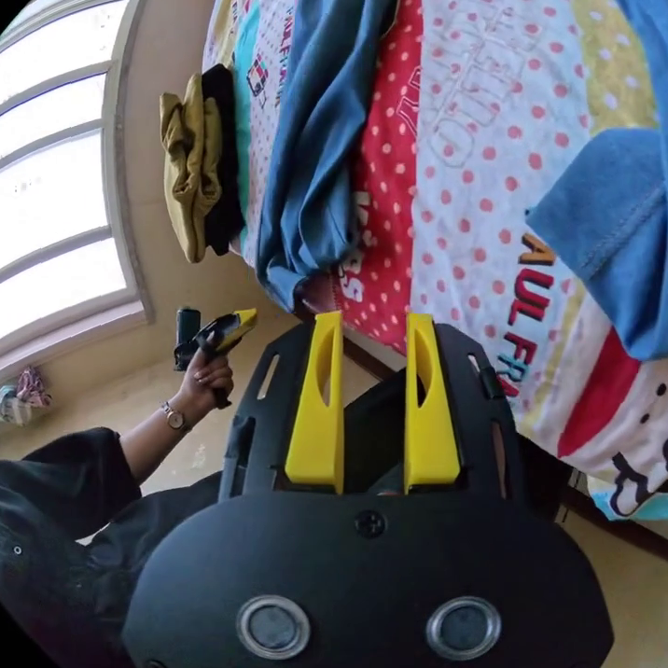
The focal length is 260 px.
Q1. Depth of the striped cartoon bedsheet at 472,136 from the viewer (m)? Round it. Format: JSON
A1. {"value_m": 0.10}

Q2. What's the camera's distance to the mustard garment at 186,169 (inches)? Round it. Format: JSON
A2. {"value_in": 12}

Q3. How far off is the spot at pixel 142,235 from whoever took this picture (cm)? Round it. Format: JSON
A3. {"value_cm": 86}

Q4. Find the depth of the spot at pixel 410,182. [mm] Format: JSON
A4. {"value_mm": 146}

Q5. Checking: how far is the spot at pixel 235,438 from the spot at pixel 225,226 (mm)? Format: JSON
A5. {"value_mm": 416}

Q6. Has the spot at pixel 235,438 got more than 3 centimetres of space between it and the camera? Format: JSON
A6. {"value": true}

